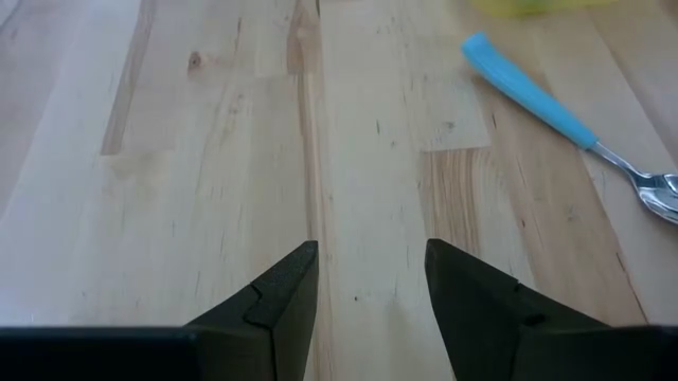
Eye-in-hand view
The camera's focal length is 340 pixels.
Q1. left or right: which way should the light-blue stick-like handle move to be centred horizontally in the shot?
A1. Left.

Q2. Tell me the move, in the camera's own directions (left/right, up/down, forward/back), that brings the light-blue stick-like handle at <495, 68> to where the light-blue-handled spoon at <655, 185> is. (Unit: mm)
A2. 63 mm to the right, 66 mm down and 30 mm back.

